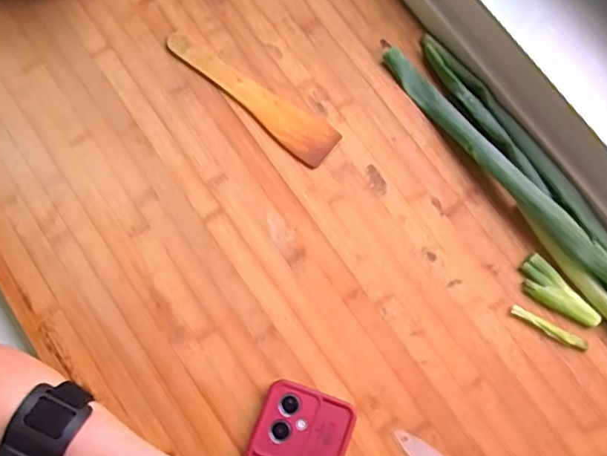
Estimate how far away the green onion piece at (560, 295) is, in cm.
52.0
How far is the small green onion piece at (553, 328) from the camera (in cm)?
51.6
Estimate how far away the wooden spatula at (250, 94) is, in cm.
55.8
